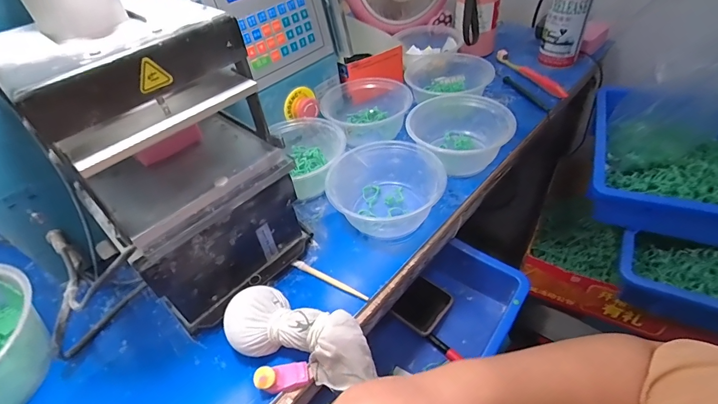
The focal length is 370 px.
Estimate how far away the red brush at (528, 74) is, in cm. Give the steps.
Edges: (497, 52), (567, 97)
True span across the line of sight ≈ 14.6 cm
Span in the image = √((567 - 497)² + (97 - 52)²) = 83 px
Depth = focal length × true span / span in the image = 370 × 14.6 / 83 = 65.1 cm
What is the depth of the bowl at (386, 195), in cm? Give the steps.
Edges: (324, 185), (446, 185)
True span across the line of sight ≈ 15.2 cm
Span in the image = 446 - 324 = 122 px
Depth = focal length × true span / span in the image = 370 × 15.2 / 122 = 46.1 cm
